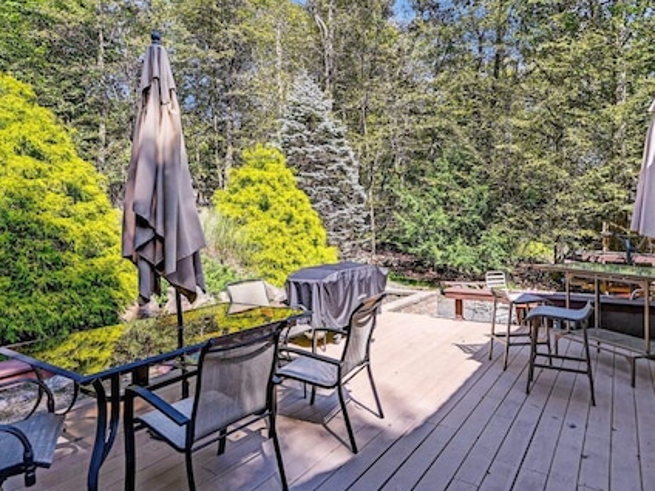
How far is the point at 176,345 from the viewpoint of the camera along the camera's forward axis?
2.59m

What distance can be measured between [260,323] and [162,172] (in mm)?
1153

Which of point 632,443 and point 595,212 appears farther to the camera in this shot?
point 595,212

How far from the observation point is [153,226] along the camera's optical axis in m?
2.60

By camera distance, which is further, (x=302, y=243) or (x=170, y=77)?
(x=302, y=243)

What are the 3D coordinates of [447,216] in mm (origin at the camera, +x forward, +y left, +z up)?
(11203, -3100, 751)

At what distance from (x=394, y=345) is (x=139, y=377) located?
2.73 m

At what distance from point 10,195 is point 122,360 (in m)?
3.27

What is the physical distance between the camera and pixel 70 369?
210 cm

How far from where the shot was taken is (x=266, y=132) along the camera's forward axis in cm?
1311

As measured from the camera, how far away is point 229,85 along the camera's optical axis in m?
13.0

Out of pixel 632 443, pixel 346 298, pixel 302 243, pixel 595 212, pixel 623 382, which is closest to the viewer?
pixel 632 443

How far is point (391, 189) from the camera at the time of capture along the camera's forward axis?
12.8m

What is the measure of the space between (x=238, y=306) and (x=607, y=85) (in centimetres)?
1053

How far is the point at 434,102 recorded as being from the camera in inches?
479

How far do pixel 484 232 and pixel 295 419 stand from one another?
29.9ft

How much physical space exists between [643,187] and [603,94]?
7.18m

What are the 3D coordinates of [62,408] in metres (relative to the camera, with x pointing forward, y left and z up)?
(3.32, 1.92, -1.18)

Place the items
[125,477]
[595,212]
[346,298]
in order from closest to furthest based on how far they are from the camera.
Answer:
[125,477] → [346,298] → [595,212]

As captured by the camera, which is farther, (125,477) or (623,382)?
(623,382)

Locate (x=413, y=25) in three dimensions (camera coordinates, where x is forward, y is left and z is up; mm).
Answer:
(12584, -2552, 6529)

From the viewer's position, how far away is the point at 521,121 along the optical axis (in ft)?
34.5

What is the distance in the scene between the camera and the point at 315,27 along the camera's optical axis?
12.9 meters
